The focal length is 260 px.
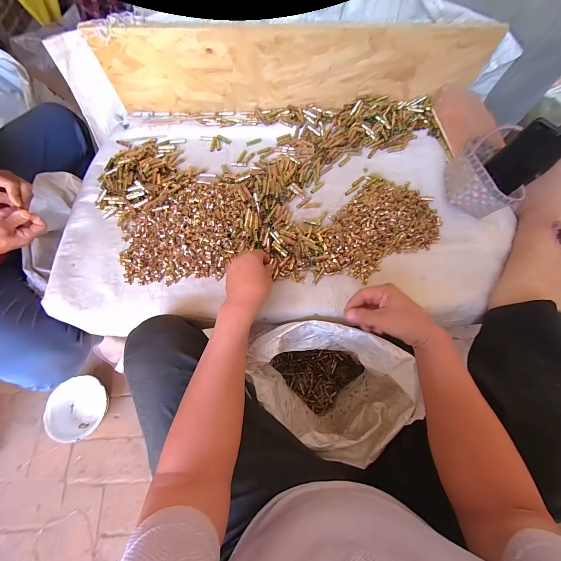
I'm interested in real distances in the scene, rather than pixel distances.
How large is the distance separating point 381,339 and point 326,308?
116mm

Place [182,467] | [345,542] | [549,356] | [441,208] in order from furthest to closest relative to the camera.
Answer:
[441,208], [549,356], [182,467], [345,542]

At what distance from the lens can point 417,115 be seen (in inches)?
27.52

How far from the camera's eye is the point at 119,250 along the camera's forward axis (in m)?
0.56

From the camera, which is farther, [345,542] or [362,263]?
[362,263]

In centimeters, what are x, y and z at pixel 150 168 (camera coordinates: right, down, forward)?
(-31.2, -27.0, 63.0)

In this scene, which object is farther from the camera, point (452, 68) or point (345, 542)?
point (452, 68)

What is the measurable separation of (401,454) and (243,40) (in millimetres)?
880

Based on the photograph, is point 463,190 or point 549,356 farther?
point 463,190

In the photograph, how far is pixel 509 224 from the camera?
0.58 metres

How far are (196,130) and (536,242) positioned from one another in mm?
828

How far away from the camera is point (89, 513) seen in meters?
0.72

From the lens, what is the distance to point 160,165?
646 millimetres

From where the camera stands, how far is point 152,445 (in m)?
0.37

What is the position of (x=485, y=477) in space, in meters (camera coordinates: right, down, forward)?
(0.246, 0.236, 0.315)

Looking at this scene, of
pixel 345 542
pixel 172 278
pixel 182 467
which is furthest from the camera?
pixel 172 278

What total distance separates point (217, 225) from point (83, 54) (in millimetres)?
566

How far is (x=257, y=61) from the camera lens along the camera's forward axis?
606 mm

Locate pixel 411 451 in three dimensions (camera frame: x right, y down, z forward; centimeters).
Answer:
(22.3, 29.1, 44.7)

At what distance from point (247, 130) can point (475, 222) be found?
23.54 inches

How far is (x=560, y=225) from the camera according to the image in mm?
509

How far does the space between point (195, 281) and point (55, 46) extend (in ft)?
2.15

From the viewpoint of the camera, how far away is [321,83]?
2.150ft
